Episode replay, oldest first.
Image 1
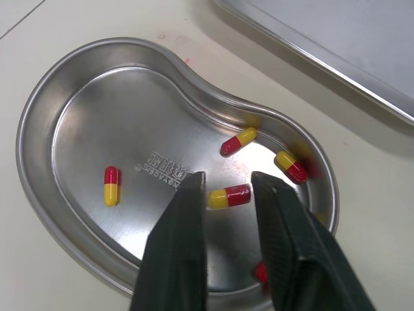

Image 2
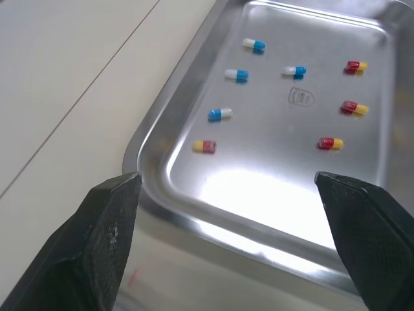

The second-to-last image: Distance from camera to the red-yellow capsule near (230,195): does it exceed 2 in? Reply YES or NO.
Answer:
YES
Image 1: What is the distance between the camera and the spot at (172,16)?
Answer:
7.2 in
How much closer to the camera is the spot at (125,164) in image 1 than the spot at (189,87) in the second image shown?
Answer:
3.3 in
